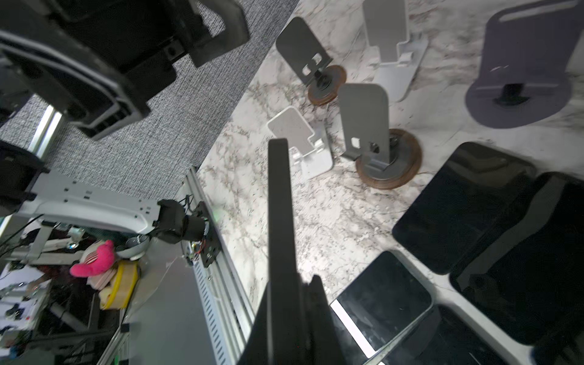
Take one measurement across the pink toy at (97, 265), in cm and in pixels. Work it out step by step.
Physical span ≈ 8.6 cm
Edges: (88, 254), (103, 272)
Span in pixels = sqrt((103 - 88)^2 + (272 - 254)^2) = 23 px
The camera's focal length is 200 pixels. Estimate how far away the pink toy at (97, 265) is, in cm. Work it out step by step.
Depth = focal length * physical span / span in pixels = 200 * 8.6 / 23 = 74.8 cm
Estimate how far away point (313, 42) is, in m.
0.389
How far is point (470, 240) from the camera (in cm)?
22.2
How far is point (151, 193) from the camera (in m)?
0.792
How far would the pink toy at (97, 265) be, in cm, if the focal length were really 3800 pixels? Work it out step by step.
Depth = focal length * physical span / span in pixels = 3800 * 8.6 / 23 = 1420.9 cm
